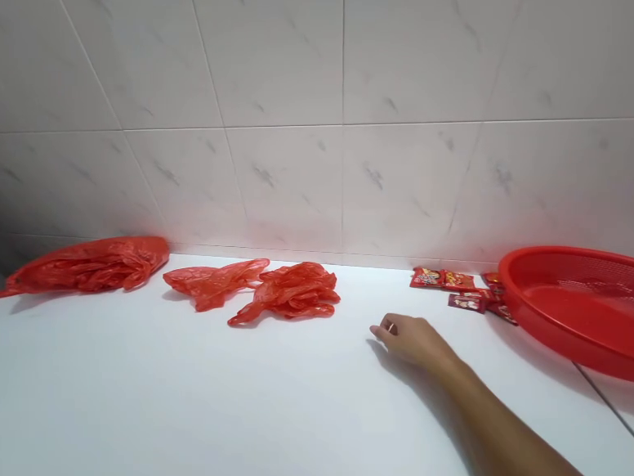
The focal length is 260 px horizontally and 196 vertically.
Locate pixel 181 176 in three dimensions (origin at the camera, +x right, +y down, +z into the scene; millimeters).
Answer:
(-340, -203, 655)

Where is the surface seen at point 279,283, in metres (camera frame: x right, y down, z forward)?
(-0.079, 0.128, 0.558)

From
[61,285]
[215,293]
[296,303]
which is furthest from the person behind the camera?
[61,285]

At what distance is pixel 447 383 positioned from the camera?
1.059 feet

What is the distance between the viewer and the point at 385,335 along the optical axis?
420 millimetres

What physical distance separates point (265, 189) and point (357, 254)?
1.054 ft

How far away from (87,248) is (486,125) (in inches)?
39.27

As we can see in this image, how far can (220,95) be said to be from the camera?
1.665 feet

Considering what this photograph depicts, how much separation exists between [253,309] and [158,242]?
1.528 ft

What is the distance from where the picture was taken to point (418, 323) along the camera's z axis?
0.41 m

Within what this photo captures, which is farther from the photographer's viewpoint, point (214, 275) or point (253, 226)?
point (253, 226)

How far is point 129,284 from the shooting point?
65.9 cm

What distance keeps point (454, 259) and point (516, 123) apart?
40.7cm

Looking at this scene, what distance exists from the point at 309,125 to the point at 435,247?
47.0 cm

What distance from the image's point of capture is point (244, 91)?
0.49m

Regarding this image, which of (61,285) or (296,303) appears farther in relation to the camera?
(61,285)

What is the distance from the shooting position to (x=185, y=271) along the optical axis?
2.016 feet

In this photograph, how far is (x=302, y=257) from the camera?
0.73 meters

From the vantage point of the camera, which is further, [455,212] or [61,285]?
[61,285]

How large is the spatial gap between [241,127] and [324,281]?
478mm

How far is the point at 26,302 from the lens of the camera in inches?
24.56

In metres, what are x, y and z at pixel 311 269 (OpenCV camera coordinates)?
(-0.012, 0.094, 0.578)

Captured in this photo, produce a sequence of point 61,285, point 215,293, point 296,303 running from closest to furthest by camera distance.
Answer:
point 296,303 < point 215,293 < point 61,285
